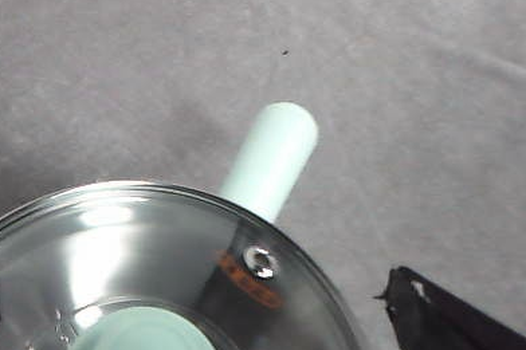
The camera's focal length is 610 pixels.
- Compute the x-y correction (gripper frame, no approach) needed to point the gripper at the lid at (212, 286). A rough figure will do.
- Right: 7 mm; down: 70 mm.
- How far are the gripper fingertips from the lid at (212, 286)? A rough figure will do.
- 127 mm.
